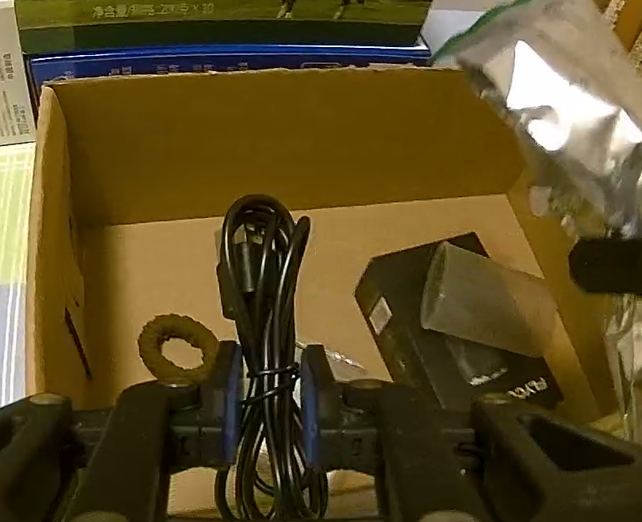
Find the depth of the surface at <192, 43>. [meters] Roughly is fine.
0.36
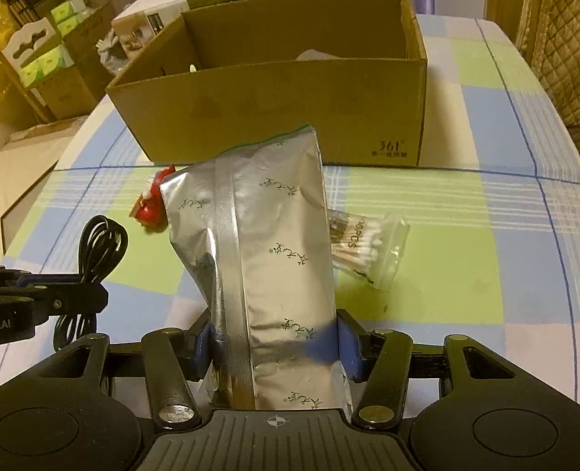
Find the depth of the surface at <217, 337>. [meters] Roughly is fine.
0.11
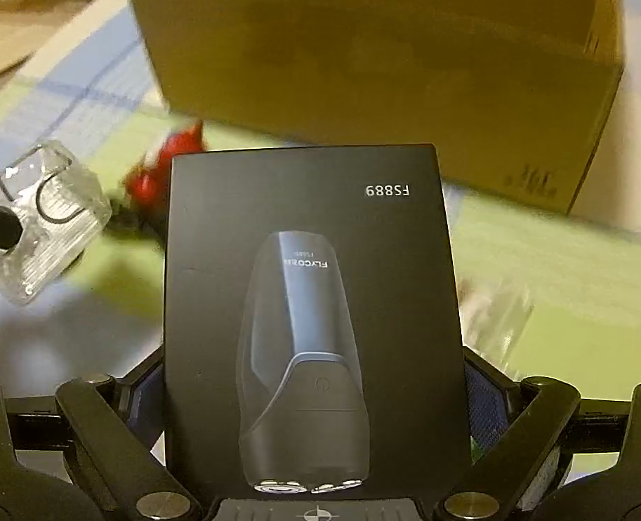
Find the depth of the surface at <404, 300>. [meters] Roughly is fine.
0.12
